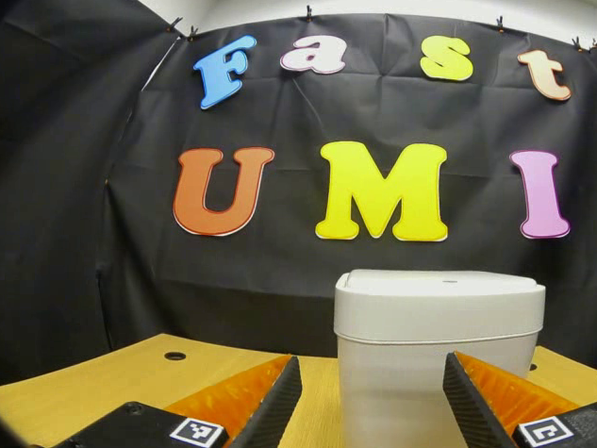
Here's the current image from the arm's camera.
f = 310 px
How far into the scene is pixel 418,323, counting from the camera? [cm] Answer: 18.9
Can you tell me whether pixel 154,397 or pixel 470,48 is closer to the camera? Answer: pixel 154,397
distance from camera to pixel 358,295? [cm] Answer: 20.6
